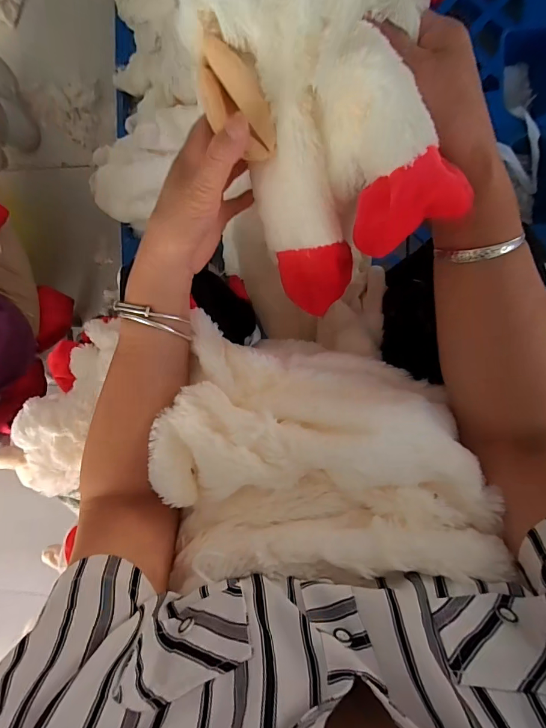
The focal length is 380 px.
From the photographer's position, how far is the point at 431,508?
10.79 inches

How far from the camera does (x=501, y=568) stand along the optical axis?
0.254 meters

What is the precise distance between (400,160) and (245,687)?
0.307 m

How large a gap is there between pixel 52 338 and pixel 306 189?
782 mm

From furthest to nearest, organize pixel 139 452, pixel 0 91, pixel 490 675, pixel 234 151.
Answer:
pixel 0 91 > pixel 139 452 > pixel 234 151 > pixel 490 675

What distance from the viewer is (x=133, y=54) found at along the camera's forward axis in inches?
33.57

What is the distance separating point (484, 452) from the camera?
0.316 metres

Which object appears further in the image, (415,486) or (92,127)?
(92,127)

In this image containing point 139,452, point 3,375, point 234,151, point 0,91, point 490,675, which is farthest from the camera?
point 0,91

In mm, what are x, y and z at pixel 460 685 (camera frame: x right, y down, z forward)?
(94, 160, 191)

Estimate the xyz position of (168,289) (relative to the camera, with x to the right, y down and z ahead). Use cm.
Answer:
(-8.6, -6.1, 31.3)

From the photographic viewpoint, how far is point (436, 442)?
0.948ft

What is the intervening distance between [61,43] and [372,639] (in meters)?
1.443

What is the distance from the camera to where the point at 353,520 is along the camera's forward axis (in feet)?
0.924

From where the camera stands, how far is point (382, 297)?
44.6cm

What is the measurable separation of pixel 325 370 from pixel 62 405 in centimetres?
27.1

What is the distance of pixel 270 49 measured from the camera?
268 mm

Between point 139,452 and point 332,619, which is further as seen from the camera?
point 139,452

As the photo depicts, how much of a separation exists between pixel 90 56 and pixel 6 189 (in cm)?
43.2

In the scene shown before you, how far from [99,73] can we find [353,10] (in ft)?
3.704

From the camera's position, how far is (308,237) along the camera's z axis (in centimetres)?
32.1

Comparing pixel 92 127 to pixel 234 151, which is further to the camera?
pixel 92 127

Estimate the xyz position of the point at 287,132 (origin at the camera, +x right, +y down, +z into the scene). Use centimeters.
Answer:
(1.1, -17.6, 29.1)
